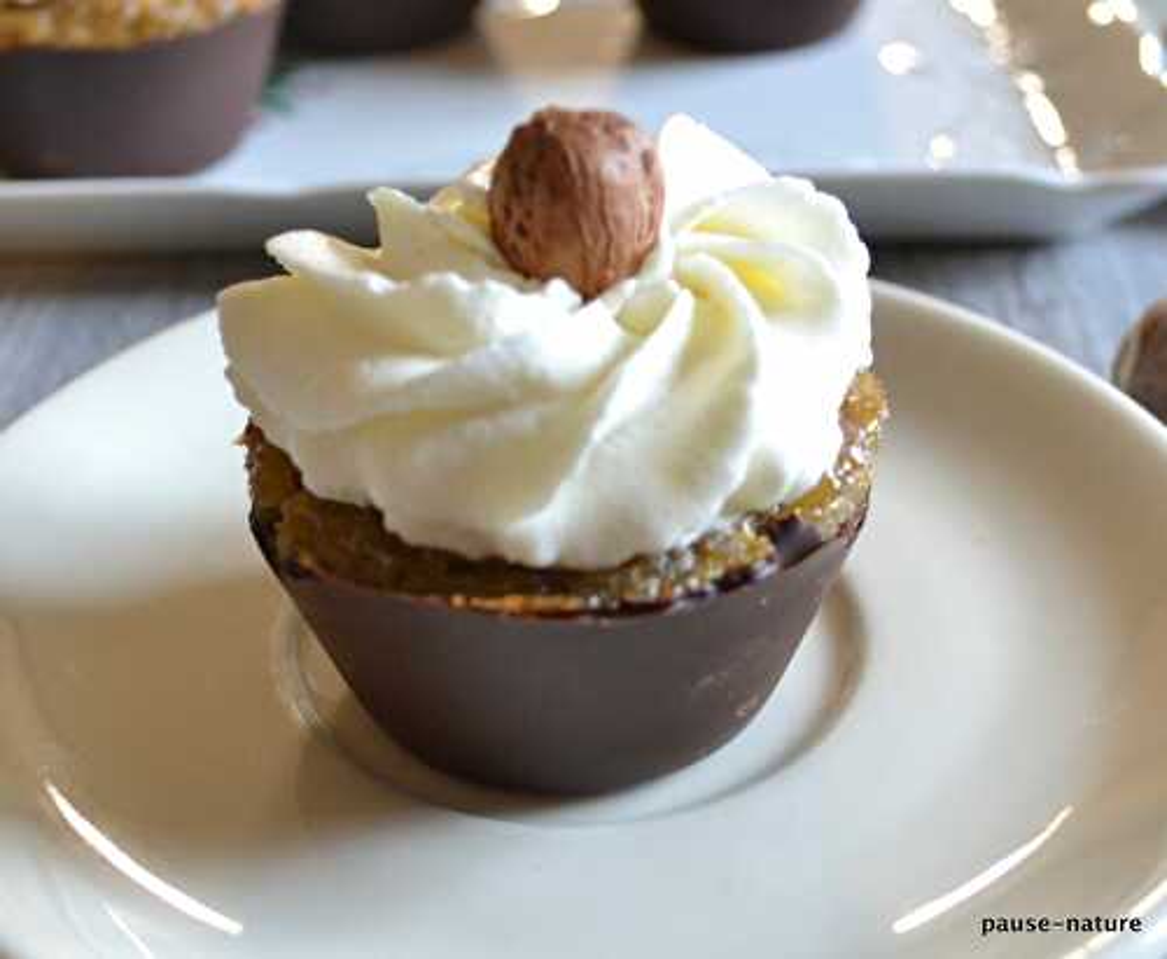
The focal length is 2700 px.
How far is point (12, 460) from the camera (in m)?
0.294
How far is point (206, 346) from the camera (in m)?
0.317
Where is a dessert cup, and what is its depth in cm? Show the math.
Position in the image: (565, 449)
Opposite edges: (397, 738), (738, 150)
Size in pixels = sqrt((738 - 397)^2 + (738 - 150)^2) = 680 px
Physical size ≈ 6.2 cm
Depth = focal length * physical size / size in pixels = 2700 * 6.2 / 680 = 24.6 cm
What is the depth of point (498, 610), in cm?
24.0
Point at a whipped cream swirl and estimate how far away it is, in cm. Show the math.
Position in the image: (565, 369)
Opposite edges: (239, 397), (869, 337)
Size in pixels = sqrt((869 - 239)^2 + (397 - 337)^2) = 633 px
Physical size ≈ 5.7 cm
Depth = focal length * physical size / size in pixels = 2700 * 5.7 / 633 = 24.3 cm
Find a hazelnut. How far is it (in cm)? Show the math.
Position in the image: (577, 199)
Opposite edges: (570, 283), (587, 110)
Size in pixels = sqrt((587 - 570)^2 + (283 - 110)^2) = 174 px
Physical size ≈ 1.6 cm
Depth = focal length * physical size / size in pixels = 2700 * 1.6 / 174 = 24.8 cm
